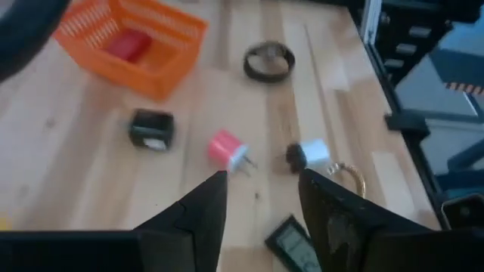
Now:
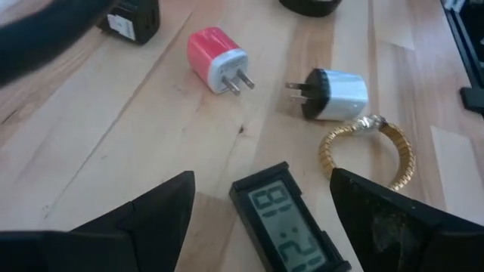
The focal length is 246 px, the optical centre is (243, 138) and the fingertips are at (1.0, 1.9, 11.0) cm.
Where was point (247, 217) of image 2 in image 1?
[279, 253]
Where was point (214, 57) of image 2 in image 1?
[230, 155]
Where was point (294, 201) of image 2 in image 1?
[303, 236]
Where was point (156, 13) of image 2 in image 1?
[173, 124]
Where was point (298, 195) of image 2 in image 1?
[304, 232]
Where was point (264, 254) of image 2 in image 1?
out of view
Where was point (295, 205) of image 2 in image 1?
[304, 239]
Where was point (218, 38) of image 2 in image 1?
[229, 139]
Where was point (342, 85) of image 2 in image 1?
[312, 151]
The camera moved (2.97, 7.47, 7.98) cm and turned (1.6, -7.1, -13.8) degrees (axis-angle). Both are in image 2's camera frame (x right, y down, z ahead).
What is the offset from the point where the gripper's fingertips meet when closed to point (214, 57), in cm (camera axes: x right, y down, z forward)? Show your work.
In image 1: (230, 155)
Lens distortion: small
Corrected for the turn = (230, 155) rotated by (-1.6, 7.1, 13.8) degrees = (256, 162)
Disparity in y = 162 − 57 = 105 px
Pixels from centre = 162 − 138 = 24 px
Depth = (focal length × move down − pixels from centre × move ahead) / disparity = (246 × 7.47 − 24 × 7.98) / 105 = (1837.62 − 191.52) / 105 = 1646.1 / 105 = 15.7 cm
Right of the camera = (x − centre x) × depth / focal length = (214 − 243) × 15.7 / 246 = -1.9 cm
Down from the camera = (y − centre y) × depth / focal length = (57 − 138) × 15.7 / 246 = -5.2 cm
From the fingertips = (right, down, depth) − fingertips = (-1.9, -5.2, 15.7) − (1.0, 1.9, 11.0) = (-2.9, -7.1, 4.7) cm
Between the fingers? no
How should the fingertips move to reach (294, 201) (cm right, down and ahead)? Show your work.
In image 1: (303, 236)
Lens distortion: small
Corrected for the turn = (303, 236) rotated by (-1.6, 7.1, 13.8) degrees = (310, 263)
Disparity in y = 263 − 201 = 62 px
Pixels from centre = 263 − 138 = 125 px
Depth = (focal length × move down − pixels from centre × move ahead) / disparity = (246 × 7.47 − 125 × 7.98) / 62 = (1837.62 − 997.5) / 62 = 840.12 / 62 = 13.6 cm
Right of the camera = (x − centre x) × depth / focal length = (294 − 243) × 13.6 / 246 = 2.8 cm
Down from the camera = (y − centre y) × depth / focal length = (201 − 138) × 13.6 / 246 = 3.5 cm
From the fingertips = (right, down, depth) − fingertips = (2.8, 3.5, 13.6) − (1.0, 1.9, 11.0) = (1.8, 1.6, 2.6) cm
Between the fingers? no
